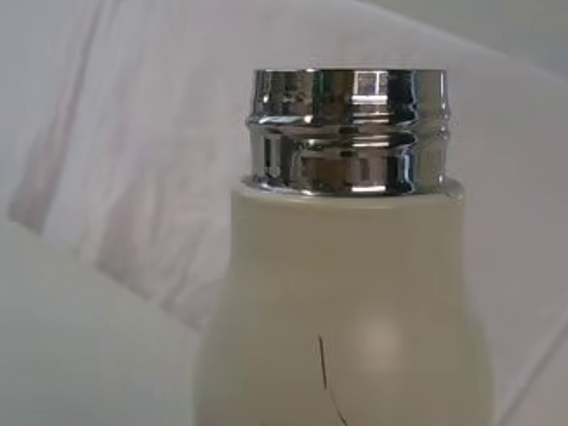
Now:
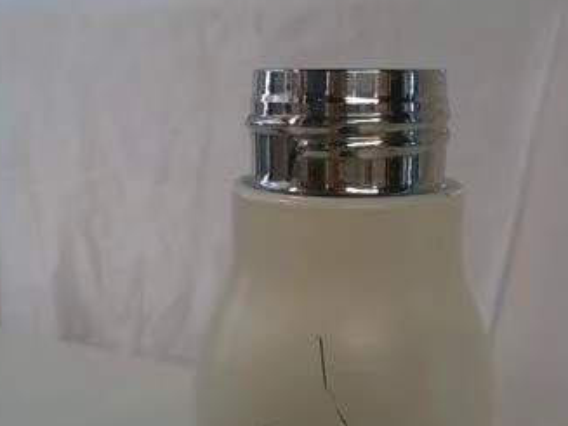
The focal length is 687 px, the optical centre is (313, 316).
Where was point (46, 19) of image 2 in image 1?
out of view
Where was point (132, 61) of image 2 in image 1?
[266, 43]
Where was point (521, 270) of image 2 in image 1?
[558, 370]
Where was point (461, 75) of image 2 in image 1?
out of view
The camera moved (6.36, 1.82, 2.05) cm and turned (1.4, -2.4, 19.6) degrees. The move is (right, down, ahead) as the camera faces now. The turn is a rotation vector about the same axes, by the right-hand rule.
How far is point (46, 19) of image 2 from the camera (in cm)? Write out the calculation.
In image 1: out of view, so can't triangulate
Estimated depth ≈ 61.9 cm
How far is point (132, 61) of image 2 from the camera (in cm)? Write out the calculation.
In image 1: (266, 43)
Lens distortion: small
Without the rotation = (266, 43) rotated by (-1.4, 2.4, -19.6) degrees = (210, 89)
Disparity in x = 210 − 132 = 78 px
Pixels from centre = 210 − 313 = -103 px
Depth = (focal length × move right − pixels from centre × move ahead) / disparity = (687 × 6.36 − (-103) × 2.05) / 78 = (4369.32 − (-211.15)) / 78 = 4580.47 / 78 = 58.7 cm
